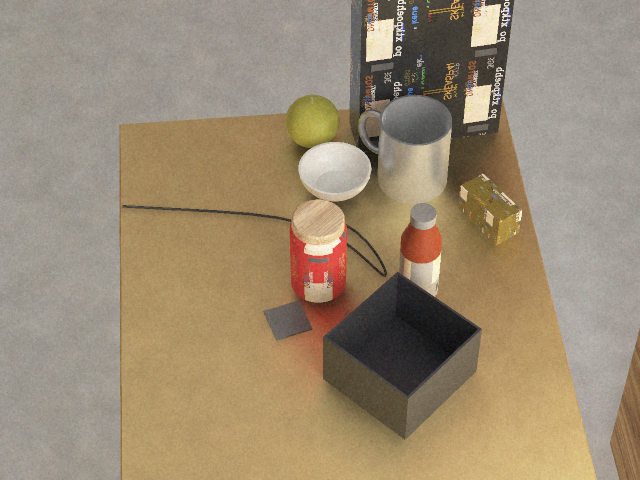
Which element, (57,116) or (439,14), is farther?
(57,116)

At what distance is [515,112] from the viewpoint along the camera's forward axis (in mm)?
3347

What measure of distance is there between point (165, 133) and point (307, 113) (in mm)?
205

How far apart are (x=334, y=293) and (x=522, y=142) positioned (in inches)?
61.73

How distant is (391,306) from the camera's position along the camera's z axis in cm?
177.4

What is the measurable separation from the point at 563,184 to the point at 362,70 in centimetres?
141.7

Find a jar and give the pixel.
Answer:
[318, 251]

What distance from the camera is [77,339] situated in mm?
2932

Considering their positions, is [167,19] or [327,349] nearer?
[327,349]

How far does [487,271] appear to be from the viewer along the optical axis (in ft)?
6.058

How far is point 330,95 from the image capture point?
3386 mm

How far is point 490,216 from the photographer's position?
1852 millimetres

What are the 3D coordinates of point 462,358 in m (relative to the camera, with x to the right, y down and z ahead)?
(0.162, 0.135, 1.687)

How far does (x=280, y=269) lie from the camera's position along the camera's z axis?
185.0 centimetres

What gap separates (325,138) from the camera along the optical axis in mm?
1954

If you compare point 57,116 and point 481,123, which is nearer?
point 481,123

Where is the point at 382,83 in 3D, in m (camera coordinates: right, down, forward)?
(0.080, -0.200, 1.893)

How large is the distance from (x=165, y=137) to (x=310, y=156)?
0.208 m
